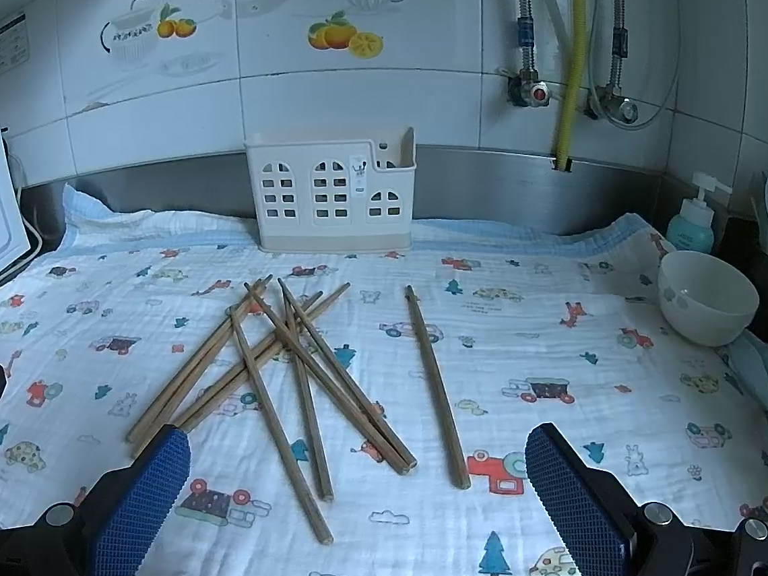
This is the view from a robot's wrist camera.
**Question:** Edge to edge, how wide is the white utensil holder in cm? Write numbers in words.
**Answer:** Nineteen centimetres

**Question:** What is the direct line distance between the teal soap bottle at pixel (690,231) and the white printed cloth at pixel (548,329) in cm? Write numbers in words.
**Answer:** Twenty-five centimetres

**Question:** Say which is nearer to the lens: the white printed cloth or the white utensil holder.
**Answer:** The white printed cloth

